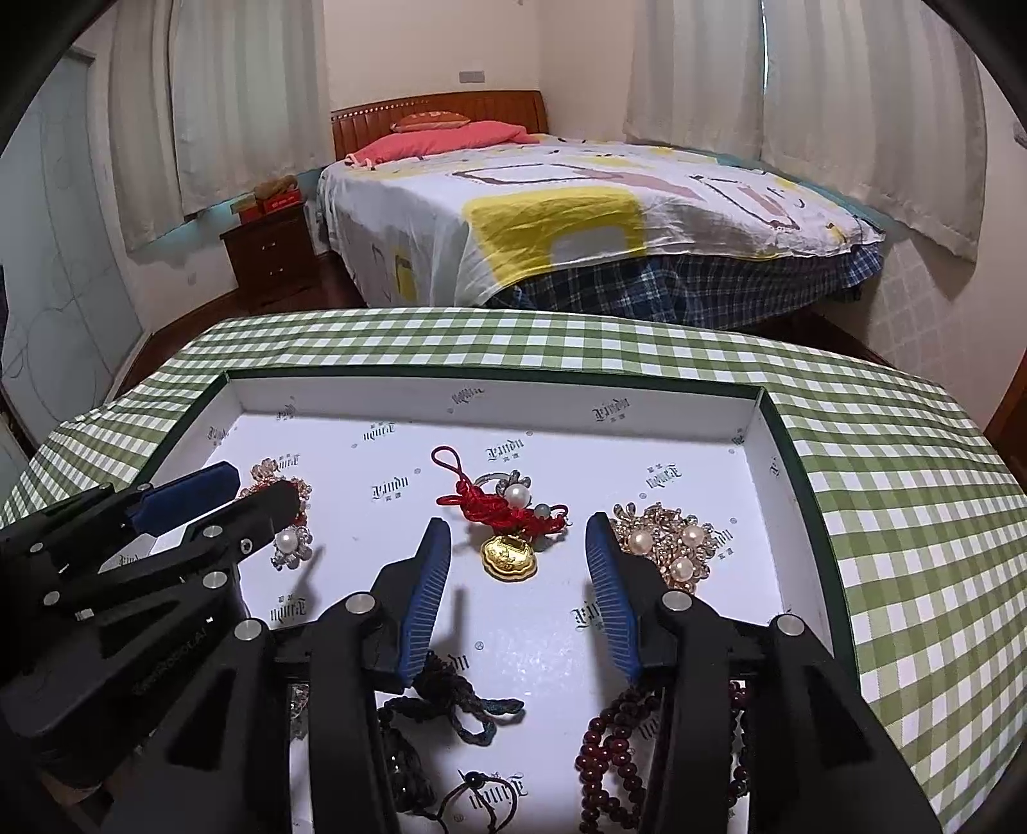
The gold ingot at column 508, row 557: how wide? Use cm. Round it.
2 cm
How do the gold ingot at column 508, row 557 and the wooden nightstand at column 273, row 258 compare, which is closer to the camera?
the gold ingot
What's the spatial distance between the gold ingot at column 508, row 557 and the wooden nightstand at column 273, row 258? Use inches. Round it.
83 in
